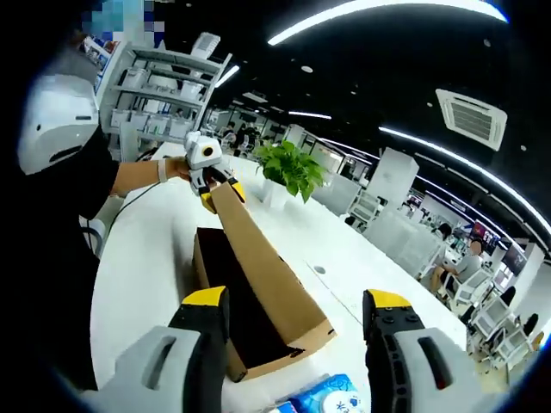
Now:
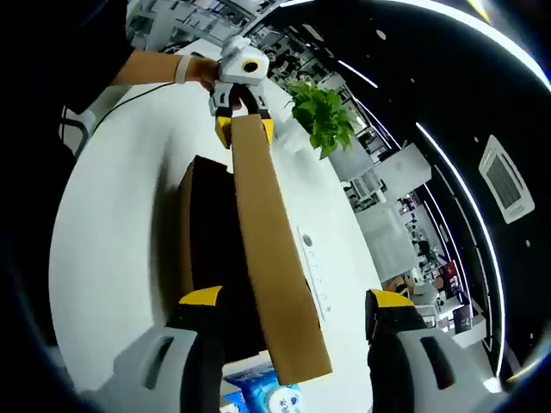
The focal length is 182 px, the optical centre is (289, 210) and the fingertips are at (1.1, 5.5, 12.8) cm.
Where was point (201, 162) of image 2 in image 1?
[202, 231]
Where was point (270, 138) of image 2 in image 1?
[246, 197]
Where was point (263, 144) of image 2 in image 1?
[237, 201]
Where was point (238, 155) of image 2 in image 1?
[222, 215]
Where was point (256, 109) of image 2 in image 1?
[225, 180]
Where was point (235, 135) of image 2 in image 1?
[216, 202]
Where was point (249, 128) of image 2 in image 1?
[224, 194]
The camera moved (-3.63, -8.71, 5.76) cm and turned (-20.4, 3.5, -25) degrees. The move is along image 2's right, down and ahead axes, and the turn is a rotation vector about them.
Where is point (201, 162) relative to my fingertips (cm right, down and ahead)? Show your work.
Match in image 1: (202, 231)
Lens distortion: noticeable, but triangulation still works here
Without the rotation = (202, 231) rotated by (20.4, -3.5, 25) degrees = (196, 121)
Shift in y = 121 - 162 = -41 px
Pixels from centre = 121 - 210 = -89 px
Depth = (focal length * move down - pixels from centre * move ahead) / shift = (182 * (-8.71) - (-89) * 5.76) / (-41) = (-1585.22 - (-512.64)) / (-41) = -1072.58 / (-41) = 26.2 cm
Right of the camera: about -14.2 cm
Down from the camera: about -7.8 cm
From the fingertips = (right, down, depth) - fingertips = (-14.2, -7.8, 26.2) - (1.1, 5.5, 12.8) = (-15.3, -13.3, 13.4) cm
If I closed now, would that point be between the fingertips? no
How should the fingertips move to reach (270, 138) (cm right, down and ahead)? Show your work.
Match in image 1: (246, 197)
Lens distortion: too large to triangulate
Depth: about 26.4 cm
Right of the camera: about -2.8 cm
Down from the camera: about -11.1 cm
From the fingertips = (right, down, depth) - fingertips = (-2.8, -11.1, 26.4) - (1.1, 5.5, 12.8) = (-3.9, -16.6, 13.6) cm
If I closed now, would that point be between the fingertips? no
